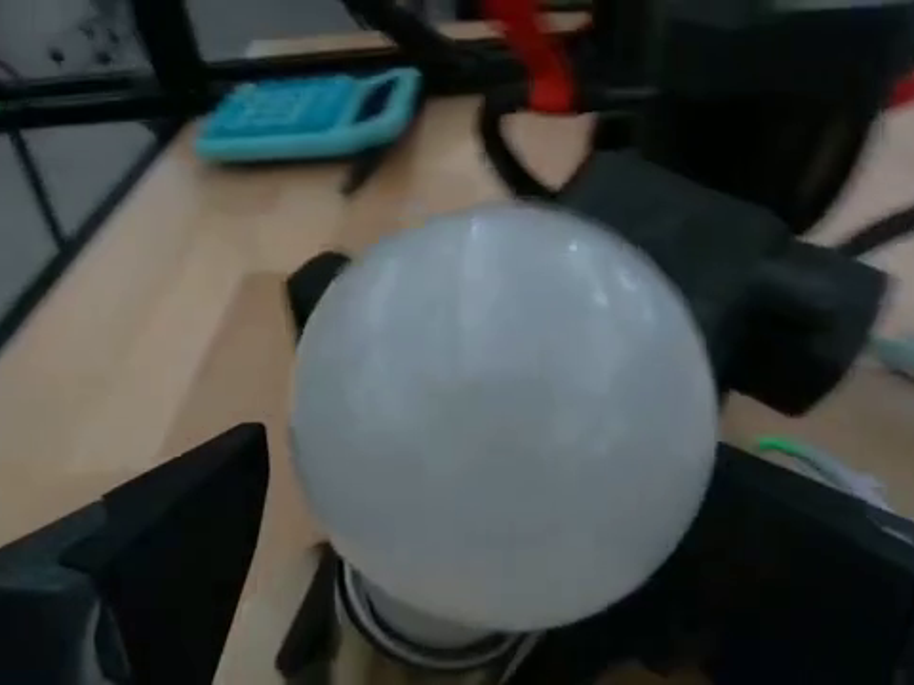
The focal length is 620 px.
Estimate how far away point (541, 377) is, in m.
0.07
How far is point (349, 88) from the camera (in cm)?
45.7
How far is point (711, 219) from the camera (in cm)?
12.8
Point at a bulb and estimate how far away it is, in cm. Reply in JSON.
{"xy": [505, 411], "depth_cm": 7.1}
